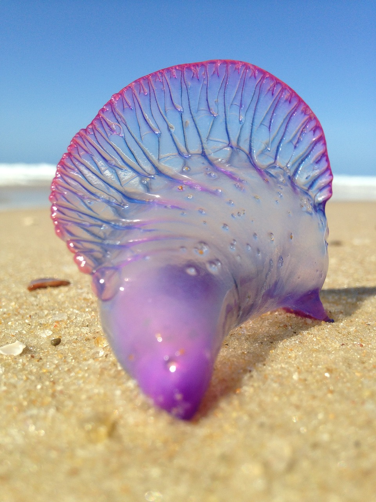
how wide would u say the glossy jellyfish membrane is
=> A grasp on the glossy jellyfish membrane requires a jaw opening of about 8.8 cm.
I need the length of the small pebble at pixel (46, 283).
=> The estimate for the length of the small pebble at pixel (46, 283) is 1.5 cm.
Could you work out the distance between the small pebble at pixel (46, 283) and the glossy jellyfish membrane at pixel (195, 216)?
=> From the small pebble at pixel (46, 283) to the glossy jellyfish membrane at pixel (195, 216) it is 9.4 cm.
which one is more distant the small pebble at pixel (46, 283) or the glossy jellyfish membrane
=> Of the pair the small pebble at pixel (46, 283) and the glossy jellyfish membrane, the one farther out is the small pebble.
